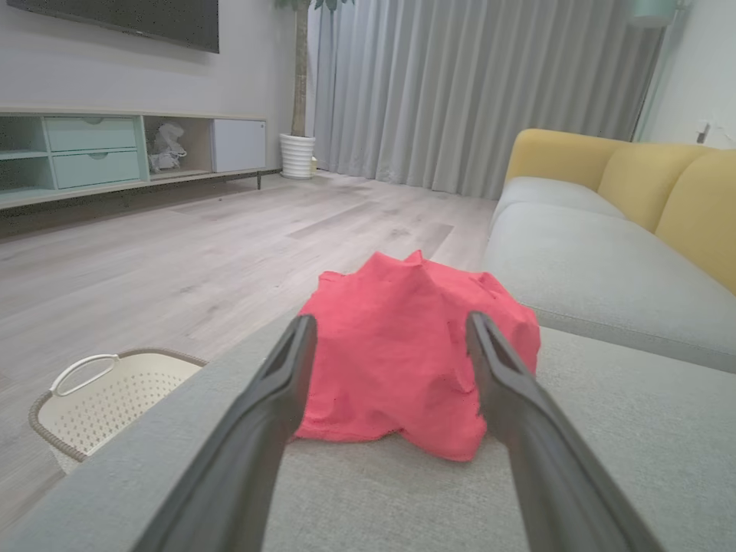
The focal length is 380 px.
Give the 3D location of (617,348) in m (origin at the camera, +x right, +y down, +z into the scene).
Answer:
(0.310, 0.090, 0.441)

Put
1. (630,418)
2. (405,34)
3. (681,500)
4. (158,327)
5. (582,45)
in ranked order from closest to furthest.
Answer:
(681,500)
(630,418)
(158,327)
(582,45)
(405,34)

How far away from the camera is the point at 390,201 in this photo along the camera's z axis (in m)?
3.02

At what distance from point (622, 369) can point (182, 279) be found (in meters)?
1.35

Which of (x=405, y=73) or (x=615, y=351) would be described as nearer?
(x=615, y=351)

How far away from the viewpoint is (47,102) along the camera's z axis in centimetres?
177.2

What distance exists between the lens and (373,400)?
26.2cm

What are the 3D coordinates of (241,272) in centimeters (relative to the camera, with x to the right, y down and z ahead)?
(-48.0, -1.2, 145.1)

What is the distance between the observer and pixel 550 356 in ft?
1.33

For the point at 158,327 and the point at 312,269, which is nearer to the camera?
the point at 158,327

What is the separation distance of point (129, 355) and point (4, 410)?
310 mm

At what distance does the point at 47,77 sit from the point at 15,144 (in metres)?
0.41

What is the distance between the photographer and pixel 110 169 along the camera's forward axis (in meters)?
1.81

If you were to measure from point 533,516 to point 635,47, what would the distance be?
13.183 ft

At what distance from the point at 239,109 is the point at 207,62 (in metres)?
0.42

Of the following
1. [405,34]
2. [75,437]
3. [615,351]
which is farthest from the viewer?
[405,34]

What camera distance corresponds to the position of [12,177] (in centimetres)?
165.3

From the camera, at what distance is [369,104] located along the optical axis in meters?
3.78

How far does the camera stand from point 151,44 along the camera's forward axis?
7.167 feet

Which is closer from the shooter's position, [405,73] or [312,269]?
[312,269]

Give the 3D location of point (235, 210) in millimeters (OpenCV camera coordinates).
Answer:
(-770, -382, 2250)

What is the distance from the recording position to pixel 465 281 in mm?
312

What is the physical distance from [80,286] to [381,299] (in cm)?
135.5
